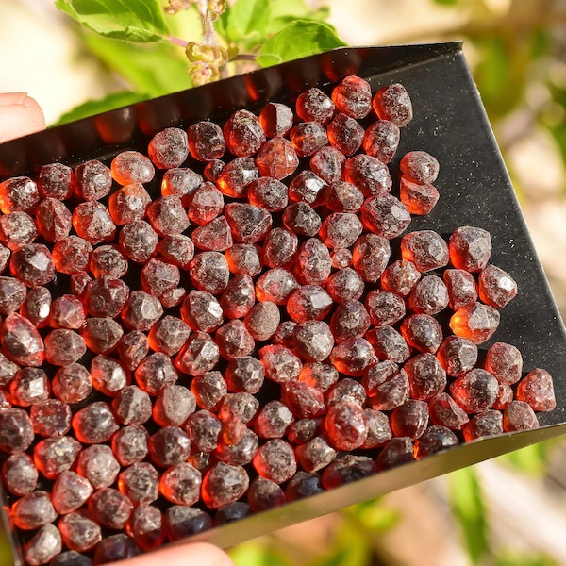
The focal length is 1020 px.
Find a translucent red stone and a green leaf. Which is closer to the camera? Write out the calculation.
Translucent red stone: at (345, 425), depth: about 21.3 cm
Green leaf: at (142, 64), depth: about 28.2 cm
Depths: 21.3 < 28.2
Closer: translucent red stone
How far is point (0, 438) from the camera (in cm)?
21.2
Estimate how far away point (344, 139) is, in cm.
23.4
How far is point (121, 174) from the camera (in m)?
0.231
